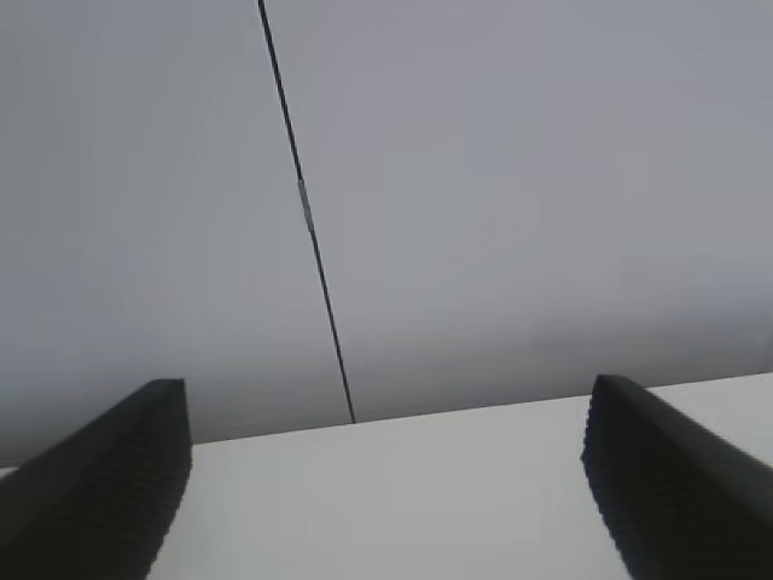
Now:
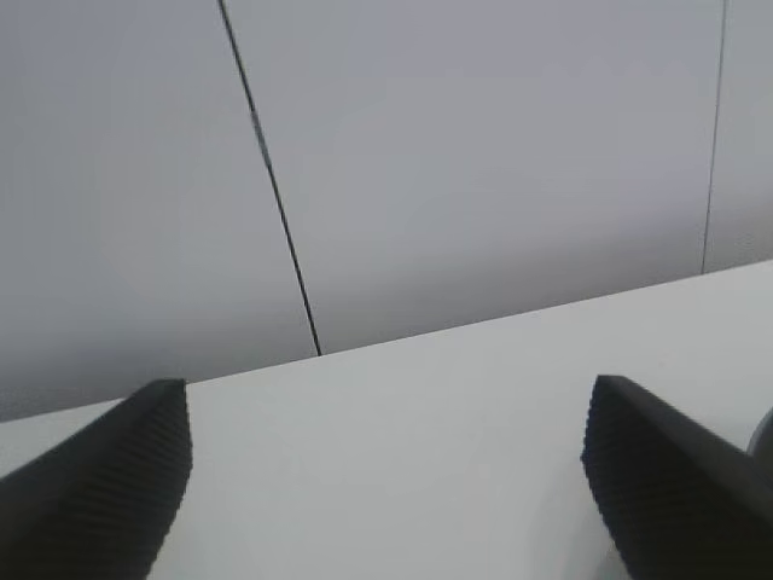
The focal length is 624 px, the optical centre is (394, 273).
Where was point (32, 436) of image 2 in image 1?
hidden
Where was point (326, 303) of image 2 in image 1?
[362, 366]
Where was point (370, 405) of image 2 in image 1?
[397, 510]
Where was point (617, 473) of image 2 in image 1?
on the gripper
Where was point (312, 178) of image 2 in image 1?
[354, 249]
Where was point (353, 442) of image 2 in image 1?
[376, 557]
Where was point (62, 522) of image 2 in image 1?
on the gripper
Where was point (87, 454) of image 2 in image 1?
on the gripper
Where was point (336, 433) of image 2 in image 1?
[360, 542]
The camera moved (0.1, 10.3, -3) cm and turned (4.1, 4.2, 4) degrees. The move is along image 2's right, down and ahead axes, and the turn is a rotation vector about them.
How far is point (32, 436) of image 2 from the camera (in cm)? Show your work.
Same point in image 1: hidden, so can't triangulate
Estimated depth ~ 49.8 cm
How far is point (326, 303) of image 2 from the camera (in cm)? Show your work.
Same point in image 1: (362, 366)
Lens distortion: small
With the camera's turn undone = (362, 366) rotated by (-4.1, -4.2, -4) degrees = (323, 417)
Disparity in y = 417 - 303 = 114 px
Pixels from centre = 417 - 273 = 144 px
Depth = (focal length * move down - pixels from centre * move ahead) / disparity = (624 * 10.3 - 144 * (-3)) / 114 = (6427.2 - (-432)) / 114 = 6859.2 / 114 = 60.2 cm
